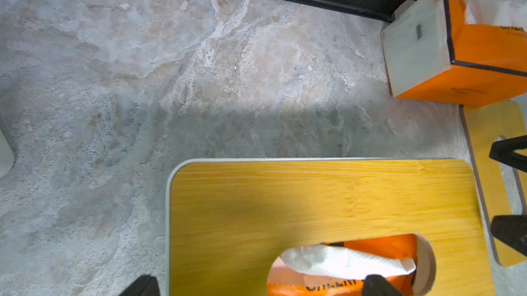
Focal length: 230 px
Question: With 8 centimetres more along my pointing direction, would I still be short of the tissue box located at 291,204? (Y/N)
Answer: N.

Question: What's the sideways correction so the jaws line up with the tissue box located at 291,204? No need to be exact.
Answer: Best guess: 2 centimetres right.

